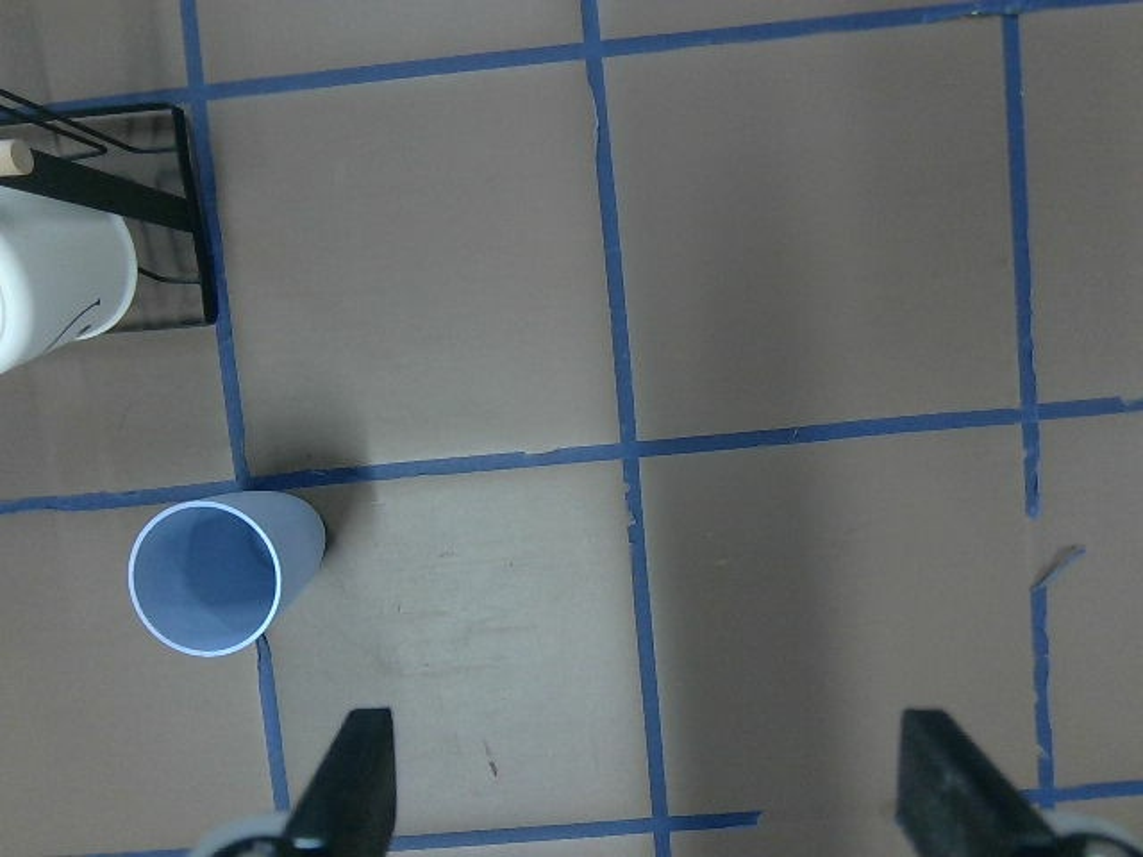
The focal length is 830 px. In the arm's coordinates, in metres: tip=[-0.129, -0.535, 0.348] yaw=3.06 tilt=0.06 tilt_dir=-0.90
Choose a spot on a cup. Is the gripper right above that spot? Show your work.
Cup: pixel (220, 563)
Spot straight below the gripper: (620, 489)
Gap right in the picture ≈ -0.239 m
Gap up in the picture ≈ -0.041 m
Picture right, in the arm's axes = (cos(yaw), sin(yaw)) = (cos(3.06), sin(3.06)) = (-0.997, 0.082)
Picture up, in the arm's axes = (-sin(yaw), cos(yaw)) = (-0.082, -0.997)
Move = gap right × picture right + gap up × picture up = -0.239 × (-0.997, 0.082) + (-0.041) × (-0.082, -0.997) = (0.242, 0.021) m
New position = tip + move = (-0.129, -0.535) + (0.242, 0.021) = (0.113, -0.514) m
Distance to move = √(0.242² + 0.021²) = 0.243 m
Lined up (within 0.02 m)? 0.243 ≥ 0.02, so no
